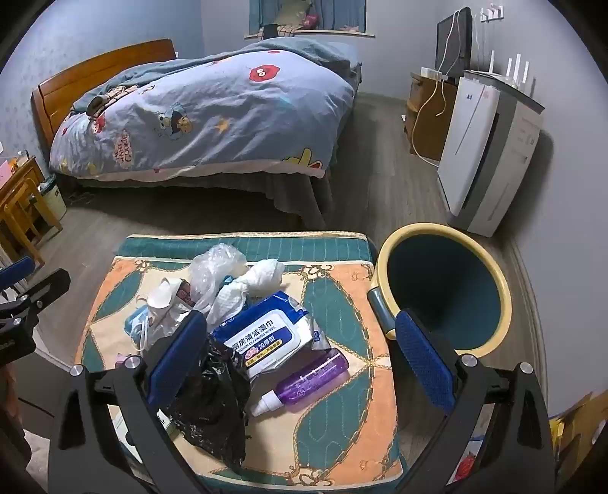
camera proximity the surface at (408, 218) vs the surface at (383, 348)	surface at (383, 348)
camera-to-surface at (176, 194) distance (cm)	94
the surface at (400, 179) camera depth (cm)	100
camera-to-surface at (367, 140) distance (cm)	133
the surface at (209, 230) depth (from camera) (cm)	77
distance from camera to the surface at (406, 106) (cm)	225
